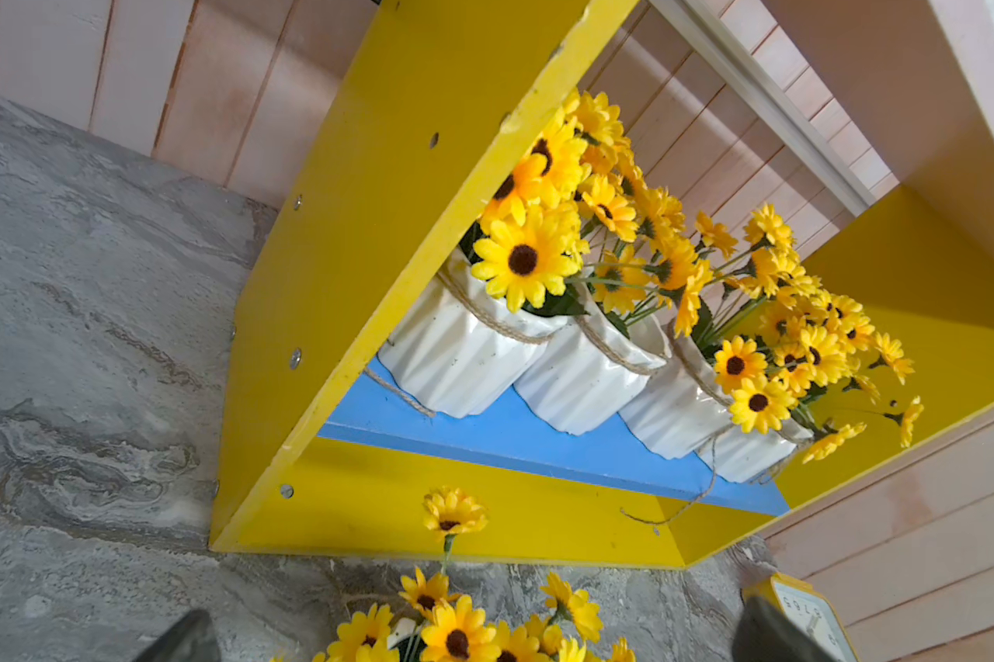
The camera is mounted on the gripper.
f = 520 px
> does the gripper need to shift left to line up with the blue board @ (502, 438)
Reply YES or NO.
NO
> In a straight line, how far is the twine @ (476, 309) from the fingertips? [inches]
6.7 in, roughly.
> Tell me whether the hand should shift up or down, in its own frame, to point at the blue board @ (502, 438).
Shift down.
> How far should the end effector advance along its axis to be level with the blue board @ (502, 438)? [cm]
19.2 cm along the approach axis.
